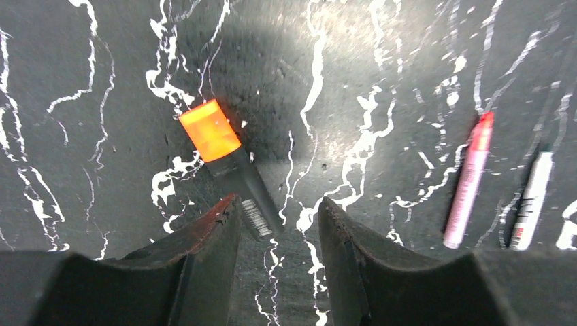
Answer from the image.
Prompt: Please compute the straight-line distance between the orange cap at (x=205, y=123) and the pink pen at (x=473, y=166). Round it.
Response: about 18cm

Prompt: Does the orange cap at (x=205, y=123) have a width larger than 5cm? Reply YES or NO.
Response: NO

